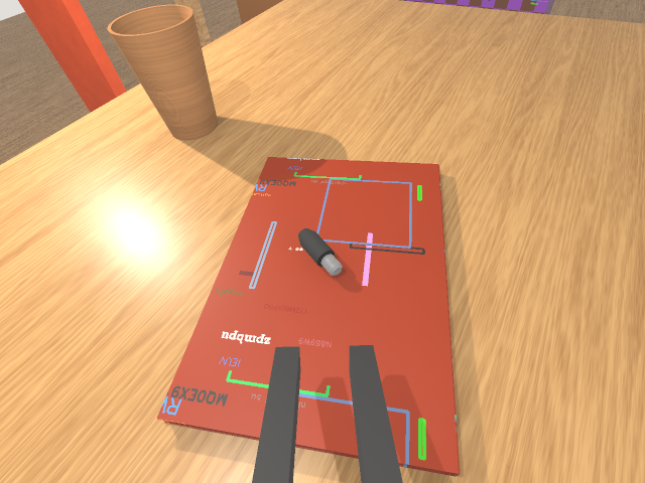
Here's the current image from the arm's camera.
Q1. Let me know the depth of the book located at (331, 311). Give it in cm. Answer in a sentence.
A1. It's 22.8 cm away.

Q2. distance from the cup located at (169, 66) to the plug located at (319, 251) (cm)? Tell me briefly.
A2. Close to 23.3 cm.

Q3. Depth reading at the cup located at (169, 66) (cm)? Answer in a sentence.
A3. It's roughly 32.1 cm from the lens.

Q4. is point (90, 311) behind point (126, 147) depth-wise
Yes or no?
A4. No

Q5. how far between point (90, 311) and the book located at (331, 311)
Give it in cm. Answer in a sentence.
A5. I get 17.9 cm.

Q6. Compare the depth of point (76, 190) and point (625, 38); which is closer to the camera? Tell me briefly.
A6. point (76, 190)

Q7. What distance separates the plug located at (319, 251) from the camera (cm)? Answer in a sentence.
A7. It's 24.2 cm away.

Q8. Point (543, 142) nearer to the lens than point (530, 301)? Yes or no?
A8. No

